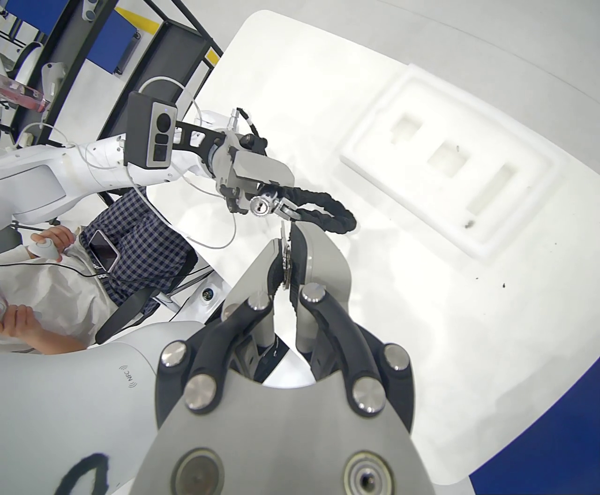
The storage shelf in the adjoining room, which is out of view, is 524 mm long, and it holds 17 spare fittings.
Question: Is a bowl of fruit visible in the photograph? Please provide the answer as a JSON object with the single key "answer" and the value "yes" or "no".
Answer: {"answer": "no"}

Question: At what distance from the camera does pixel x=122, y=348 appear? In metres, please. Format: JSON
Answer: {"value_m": 0.369}

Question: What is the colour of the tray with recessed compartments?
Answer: White

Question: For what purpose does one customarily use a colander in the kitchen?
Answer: A colander is customarily used to drain water from foods such as pasta or washed vegetables.

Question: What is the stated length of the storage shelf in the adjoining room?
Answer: The storage shelf is stated to be 524 mm long.

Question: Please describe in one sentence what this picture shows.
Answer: The picture shows a robotic gripper above a table that holds a tray with recesses, with another robotic arm holding a dark, looped object nearby and a seated person partly visible at the left.

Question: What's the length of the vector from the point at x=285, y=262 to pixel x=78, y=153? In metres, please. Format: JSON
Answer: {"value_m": 0.428}

